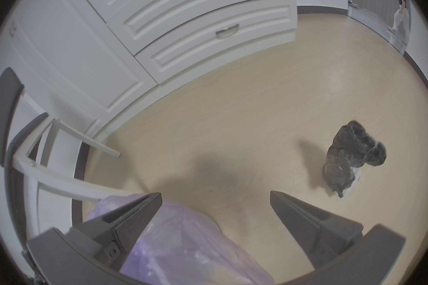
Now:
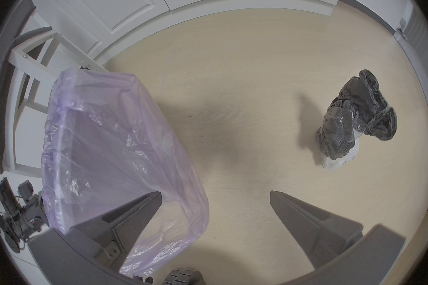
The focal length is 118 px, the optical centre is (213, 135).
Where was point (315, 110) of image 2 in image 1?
[316, 149]
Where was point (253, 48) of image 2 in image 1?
[245, 109]
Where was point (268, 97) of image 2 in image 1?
[274, 155]
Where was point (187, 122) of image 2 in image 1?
[211, 197]
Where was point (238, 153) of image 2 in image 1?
[263, 213]
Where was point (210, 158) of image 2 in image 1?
[241, 223]
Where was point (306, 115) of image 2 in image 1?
[309, 158]
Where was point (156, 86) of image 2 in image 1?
[168, 165]
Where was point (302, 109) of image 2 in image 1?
[305, 154]
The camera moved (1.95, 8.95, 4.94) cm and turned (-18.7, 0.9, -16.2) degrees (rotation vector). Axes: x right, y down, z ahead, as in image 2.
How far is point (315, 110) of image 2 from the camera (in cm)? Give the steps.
Same point in image 1: (316, 149)
Lens distortion: too large to triangulate
Estimated depth ≈ 22.7 cm
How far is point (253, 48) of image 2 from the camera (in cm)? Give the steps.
Same point in image 1: (245, 109)
Lens distortion: too large to triangulate
Estimated depth ≈ 30.2 cm
